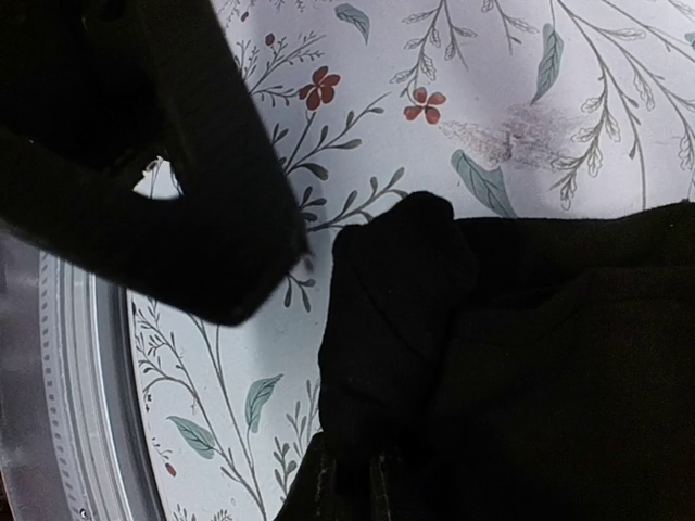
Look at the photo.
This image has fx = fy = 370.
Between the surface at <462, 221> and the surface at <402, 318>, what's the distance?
Roughly 1.4 in in a straight line.

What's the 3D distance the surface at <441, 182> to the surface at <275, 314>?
Looks like 2.9 in.

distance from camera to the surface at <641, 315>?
2.8 in, roughly.

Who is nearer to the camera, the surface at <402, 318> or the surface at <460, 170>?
Closer: the surface at <402, 318>

